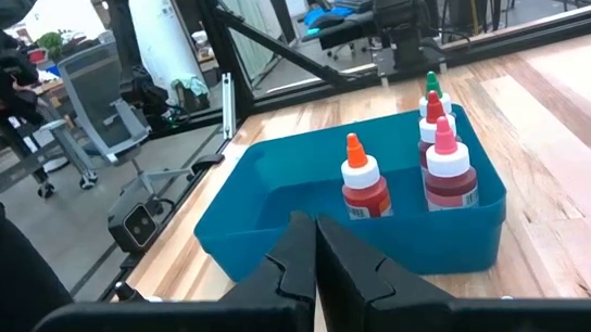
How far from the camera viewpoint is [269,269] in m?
0.069

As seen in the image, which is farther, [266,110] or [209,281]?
[266,110]

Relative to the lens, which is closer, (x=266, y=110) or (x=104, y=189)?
(x=266, y=110)

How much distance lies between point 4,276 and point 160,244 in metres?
0.476

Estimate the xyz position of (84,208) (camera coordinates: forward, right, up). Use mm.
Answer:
(2875, -1779, -361)

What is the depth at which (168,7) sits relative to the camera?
13.834ft

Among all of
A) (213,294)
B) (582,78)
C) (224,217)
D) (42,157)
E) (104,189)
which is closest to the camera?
(213,294)

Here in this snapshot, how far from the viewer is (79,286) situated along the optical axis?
1.911 metres

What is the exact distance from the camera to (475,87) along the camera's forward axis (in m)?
0.572

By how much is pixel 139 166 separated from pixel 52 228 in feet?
2.834

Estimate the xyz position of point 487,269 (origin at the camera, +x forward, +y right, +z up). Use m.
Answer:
(0.274, 0.146, -0.079)

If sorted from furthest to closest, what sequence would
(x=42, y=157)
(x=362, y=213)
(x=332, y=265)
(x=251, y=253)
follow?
(x=42, y=157) > (x=251, y=253) > (x=362, y=213) > (x=332, y=265)

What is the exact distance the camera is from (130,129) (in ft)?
7.881

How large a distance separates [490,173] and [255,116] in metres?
0.588

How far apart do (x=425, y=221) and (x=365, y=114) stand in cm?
38.6

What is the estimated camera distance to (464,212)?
0.792 ft

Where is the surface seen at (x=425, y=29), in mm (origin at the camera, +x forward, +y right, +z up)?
(688, 249, 262)

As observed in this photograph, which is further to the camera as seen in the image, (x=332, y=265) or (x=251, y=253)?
(x=251, y=253)

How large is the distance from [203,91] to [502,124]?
427.7 cm

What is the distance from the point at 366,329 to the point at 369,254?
0.018 metres

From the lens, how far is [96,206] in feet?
9.237

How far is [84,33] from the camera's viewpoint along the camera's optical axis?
4048 mm

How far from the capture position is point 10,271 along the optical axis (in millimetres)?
678
